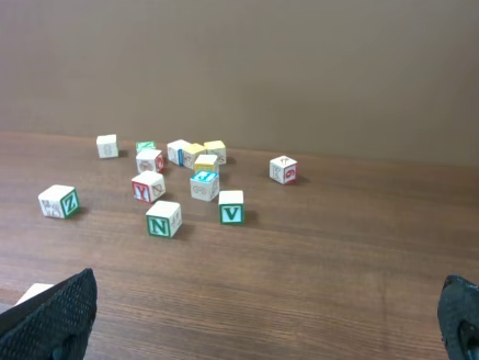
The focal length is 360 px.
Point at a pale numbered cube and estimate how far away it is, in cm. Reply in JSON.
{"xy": [148, 182], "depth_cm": 47.5}
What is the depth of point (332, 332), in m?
0.302
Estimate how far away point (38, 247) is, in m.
0.392
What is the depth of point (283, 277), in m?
0.361
